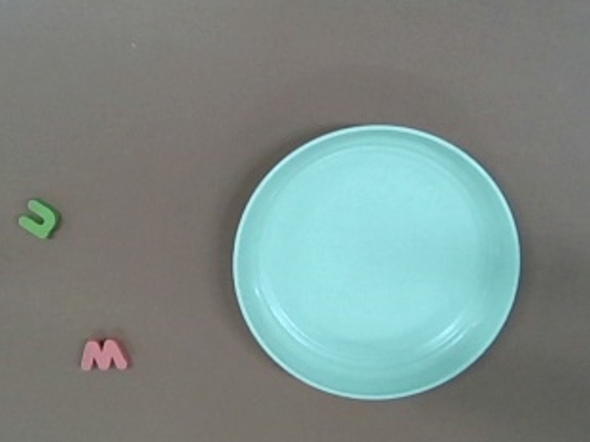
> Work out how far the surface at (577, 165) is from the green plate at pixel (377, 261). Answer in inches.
6.1 in.
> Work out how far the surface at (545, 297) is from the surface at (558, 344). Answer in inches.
1.5 in.
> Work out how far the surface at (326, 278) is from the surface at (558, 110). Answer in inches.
7.9 in.
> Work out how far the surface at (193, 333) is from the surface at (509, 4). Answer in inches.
12.8 in.
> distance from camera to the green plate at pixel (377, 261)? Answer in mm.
530 mm.
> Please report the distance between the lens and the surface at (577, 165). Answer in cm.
51.7 cm.
